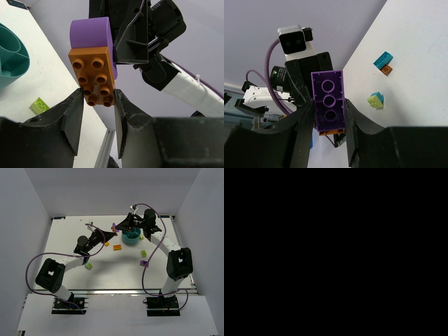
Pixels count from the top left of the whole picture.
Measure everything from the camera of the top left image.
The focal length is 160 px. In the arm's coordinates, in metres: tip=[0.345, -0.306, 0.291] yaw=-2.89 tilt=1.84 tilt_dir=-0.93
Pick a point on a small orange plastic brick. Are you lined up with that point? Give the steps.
Small orange plastic brick: pixel (93, 70)
Where the gripper would land if lowered vertically: (97, 93)
Offset right in the picture ≈ -0.023 m
Offset up in the picture ≈ -0.011 m, after correcting for the viewing angle (in raw pixels, the point is above the landing spot)
Picture right, in the arm's axes = (cos(yaw), sin(yaw)) = (cos(-2.89), sin(-2.89)) = (-0.969, -0.249)
Picture up, in the arm's axes = (-sin(yaw), cos(yaw)) = (0.249, -0.969)
Move = offset right * picture right + offset up * picture up = -0.023 * (-0.969, -0.249) + (-0.011) * (0.249, -0.969) = (0.020, 0.016) m
New position = tip + move = (0.345, -0.306) + (0.020, 0.016) = (0.365, -0.290) m
Distance to move = sqrt(0.020^2 + 0.016^2) = 0.026 m
Lined up (within 0.02 m)? 0.026 >= 0.02, so no
